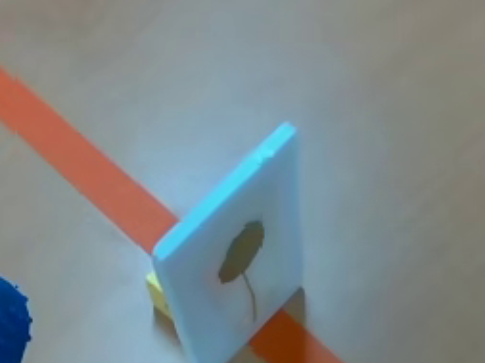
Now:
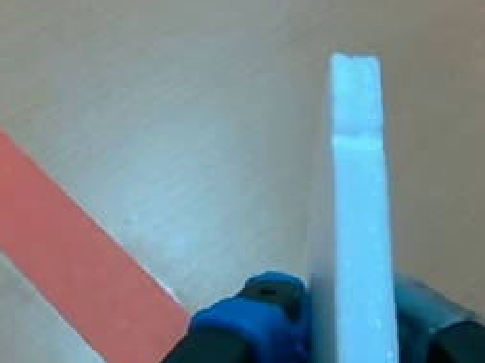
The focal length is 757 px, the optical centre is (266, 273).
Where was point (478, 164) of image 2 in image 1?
[375, 156]
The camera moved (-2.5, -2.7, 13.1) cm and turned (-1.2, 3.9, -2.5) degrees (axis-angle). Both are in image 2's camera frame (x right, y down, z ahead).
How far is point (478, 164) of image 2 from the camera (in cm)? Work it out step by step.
Same point in image 1: (375, 156)
Lens distortion: small
Corrected for the turn = (375, 156) rotated by (1.2, -3.9, 2.5) degrees = (328, 144)
Parallax in x = 328 - 478 = -150 px
Pixels from centre = 328 - 266 = 62 px
Depth = (focal length · move right - pixels from centre · move ahead) / parallax = (757 · (-2.5) - 62 · 13.1) / (-150) = (-1892.5 - 812.2) / (-150) = -2704.7 / (-150) = 18.0 cm
